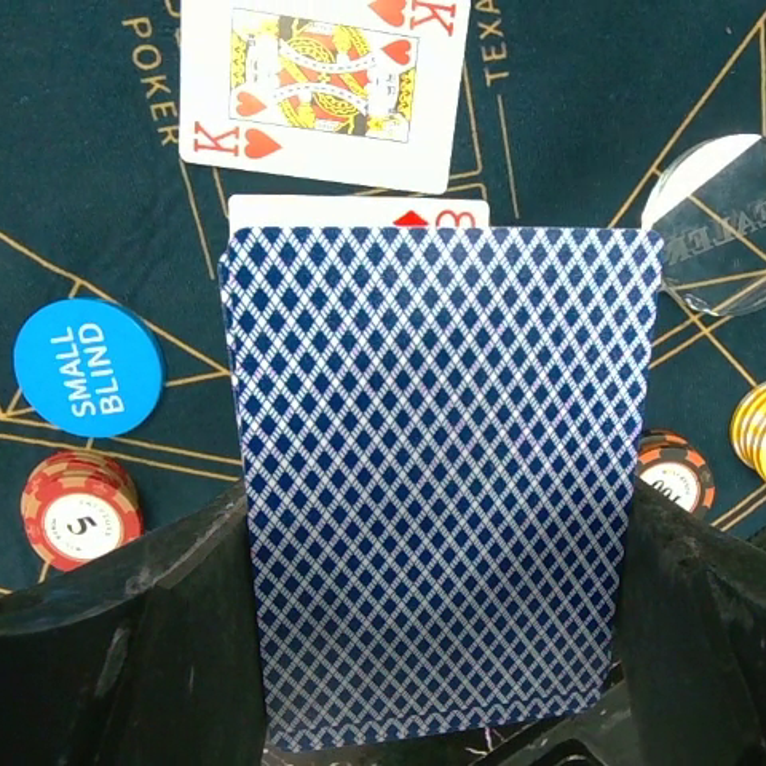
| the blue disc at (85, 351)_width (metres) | 0.050 |
